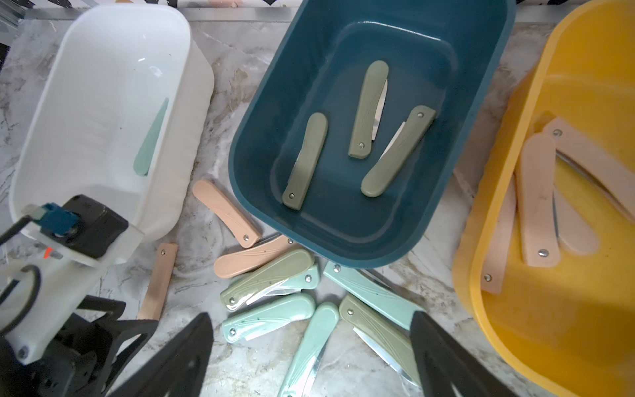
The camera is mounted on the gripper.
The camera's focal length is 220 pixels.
Prompt: In relation to the mint knife at (307, 359), is the white tub at (131, 60) right or left in the image? Return JSON.
Response: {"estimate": "left"}

Prompt: If the gripper were moved to the right, would it end up farther from the yellow tub at (559, 320)? Return JSON.
Response: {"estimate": false}

Prompt: In this photo, which way must the yellow tub at (559, 320) travel vertically to reach the white tub at (131, 60): up or down? Return JSON.
Response: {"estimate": "up"}

Prompt: In the picture, would the yellow tub at (559, 320) be moved right or left to get to the green knife at (254, 323)? Return JSON.
Response: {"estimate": "left"}

Prompt: The yellow tub at (559, 320) is fixed. To meet it, should the white tub at (131, 60) go farther from the camera or closer to the camera? Reply with one of those two words. Return JSON.
Response: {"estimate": "closer"}

